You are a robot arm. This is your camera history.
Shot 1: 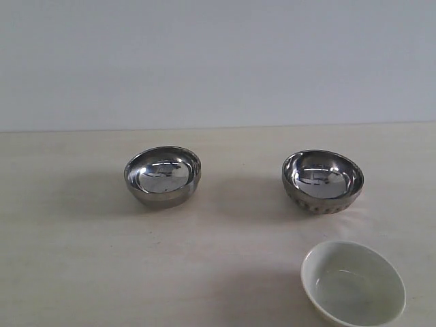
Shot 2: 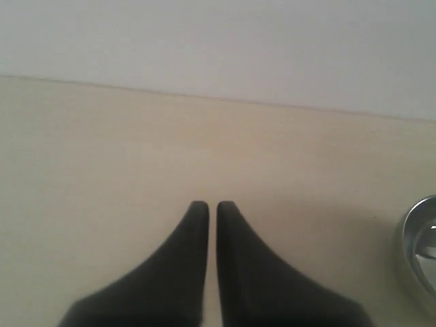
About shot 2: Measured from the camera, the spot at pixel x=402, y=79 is 45.7 cm away.
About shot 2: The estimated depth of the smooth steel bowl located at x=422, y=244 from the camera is 35.3 cm.
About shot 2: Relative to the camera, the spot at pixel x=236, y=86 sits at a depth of 50.1 cm.
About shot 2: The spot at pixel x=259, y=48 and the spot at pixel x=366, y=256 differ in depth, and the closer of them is the spot at pixel x=366, y=256.
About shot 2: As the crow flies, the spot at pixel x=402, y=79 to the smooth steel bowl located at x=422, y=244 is 22.1 cm.
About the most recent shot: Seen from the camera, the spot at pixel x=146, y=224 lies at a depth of 40.1 cm.
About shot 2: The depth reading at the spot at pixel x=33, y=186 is 43.5 cm.
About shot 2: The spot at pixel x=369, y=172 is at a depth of 44.3 cm.
